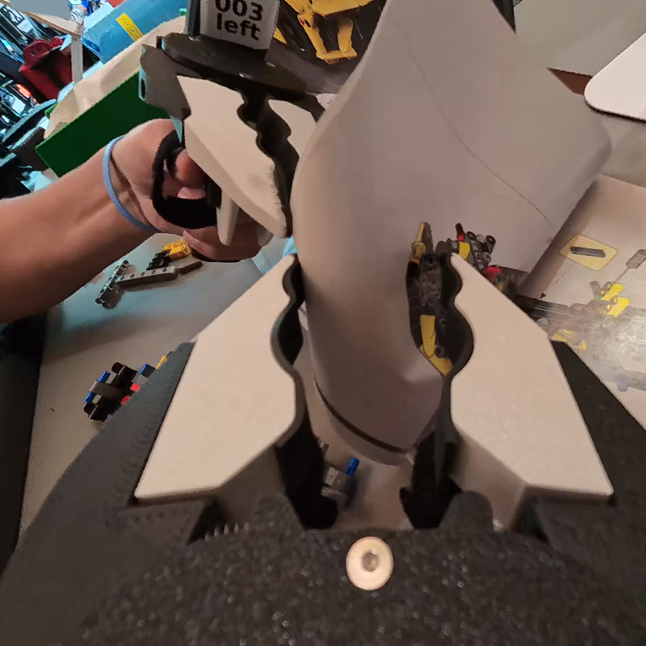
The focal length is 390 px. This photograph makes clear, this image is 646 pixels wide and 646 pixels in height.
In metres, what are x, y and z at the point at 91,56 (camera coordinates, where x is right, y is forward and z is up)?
(-0.874, 1.566, 1.038)

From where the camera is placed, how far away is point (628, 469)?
0.196 ft

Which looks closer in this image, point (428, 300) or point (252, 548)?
point (252, 548)

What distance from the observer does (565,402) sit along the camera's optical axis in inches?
2.81

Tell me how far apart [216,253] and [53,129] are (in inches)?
16.73

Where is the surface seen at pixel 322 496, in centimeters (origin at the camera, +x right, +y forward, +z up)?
(0.2, 19.4, -8.2)

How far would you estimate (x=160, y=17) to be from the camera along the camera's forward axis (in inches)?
41.97

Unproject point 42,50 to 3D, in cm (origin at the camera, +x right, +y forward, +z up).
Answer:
(-176.0, 263.7, 176.3)

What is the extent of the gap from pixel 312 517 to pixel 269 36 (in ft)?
0.855

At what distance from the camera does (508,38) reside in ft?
0.421

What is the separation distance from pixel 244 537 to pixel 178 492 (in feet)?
0.054

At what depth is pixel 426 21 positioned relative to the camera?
0.357ft

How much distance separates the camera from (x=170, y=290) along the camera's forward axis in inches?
15.15

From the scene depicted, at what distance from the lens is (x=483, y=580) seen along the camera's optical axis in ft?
0.157

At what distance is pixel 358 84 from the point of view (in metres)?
0.104

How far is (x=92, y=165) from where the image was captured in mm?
312

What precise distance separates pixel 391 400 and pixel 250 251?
6.43 inches

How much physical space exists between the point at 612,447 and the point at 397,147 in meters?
0.096

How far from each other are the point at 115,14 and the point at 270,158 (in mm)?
1296

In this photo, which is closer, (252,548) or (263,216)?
(252,548)

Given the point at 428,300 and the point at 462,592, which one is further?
the point at 428,300
